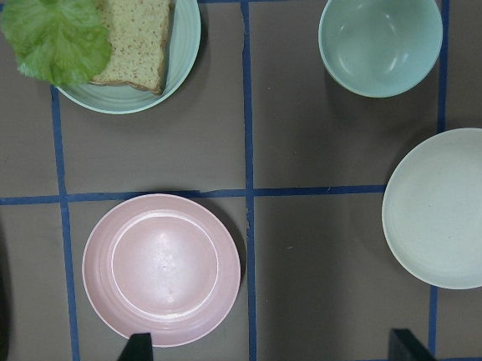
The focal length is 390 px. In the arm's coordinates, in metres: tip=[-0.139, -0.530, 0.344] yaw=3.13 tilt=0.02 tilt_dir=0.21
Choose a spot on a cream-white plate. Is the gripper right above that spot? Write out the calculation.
Cream-white plate: pixel (442, 204)
Where the gripper would land: (252, 216)
Offset right in the image ~ 0.243 m
Offset up in the image ~ 0.014 m
Image right, in the arm's axes = (cos(yaw), sin(yaw)) = (cos(3.13), sin(3.13)) = (-1.000, 0.012)
Image up, in the arm's axes = (-sin(yaw), cos(yaw)) = (-0.012, -1.000)
Move = offset right * image right + offset up * image up = 0.243 * (-1.000, 0.012) + 0.014 * (-0.012, -1.000) = (-0.243, -0.011) m
Target = tip + move = (-0.139, -0.530) + (-0.243, -0.011) = (-0.382, -0.541) m
Length of the move = sqrt((-0.243)**2 + (-0.011)**2) = 0.243 m
Lined up (within 0.02 m)? 0.243 >= 0.02, so no
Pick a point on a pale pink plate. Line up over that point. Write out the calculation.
Pale pink plate: pixel (162, 268)
Where the gripper would land: (252, 216)
Offset right in the image ~ -0.120 m
Offset up in the image ~ -0.071 m
Image right, in the arm's axes = (cos(yaw), sin(yaw)) = (cos(3.13), sin(3.13)) = (-1.000, 0.012)
Image up, in the arm's axes = (-sin(yaw), cos(yaw)) = (-0.012, -1.000)
Move = offset right * image right + offset up * image up = -0.120 * (-1.000, 0.012) + (-0.071) * (-0.012, -1.000) = (0.121, 0.070) m
Target = tip + move = (-0.139, -0.530) + (0.121, 0.070) = (-0.018, -0.460) m
Length of the move = sqrt(0.121**2 + 0.070**2) = 0.140 m
Lined up before the move (within 0.02 m)? 0.140 >= 0.02, so no
